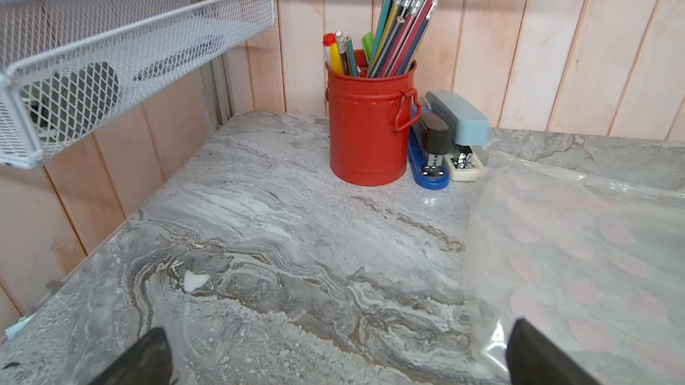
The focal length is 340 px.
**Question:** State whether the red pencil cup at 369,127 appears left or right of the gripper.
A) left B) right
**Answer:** B)

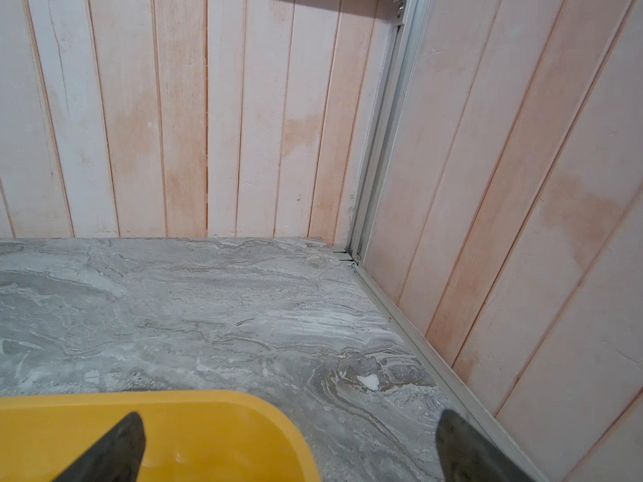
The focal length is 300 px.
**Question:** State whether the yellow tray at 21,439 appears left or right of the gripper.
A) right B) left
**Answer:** B)

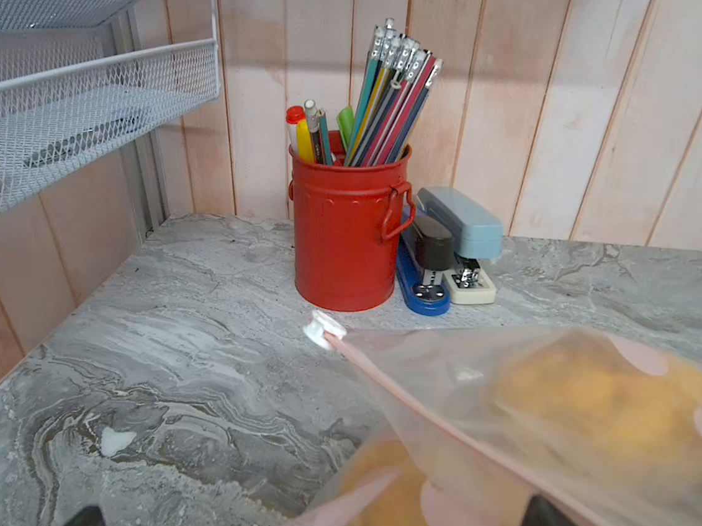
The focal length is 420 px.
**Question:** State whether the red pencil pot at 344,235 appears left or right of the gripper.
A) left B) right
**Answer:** B)

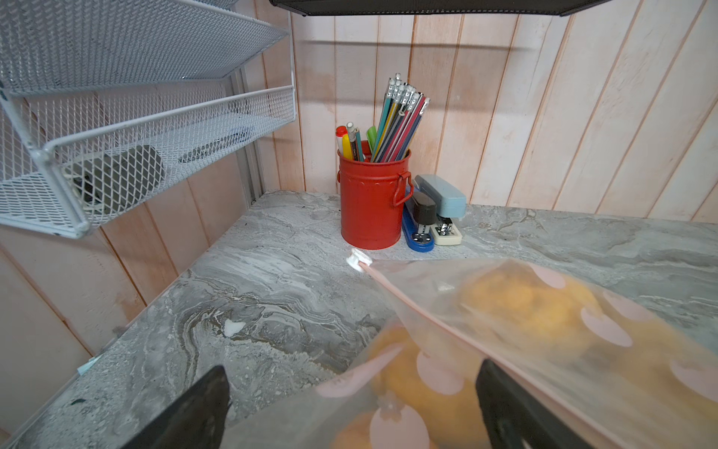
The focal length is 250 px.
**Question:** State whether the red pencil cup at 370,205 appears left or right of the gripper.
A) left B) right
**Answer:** B)

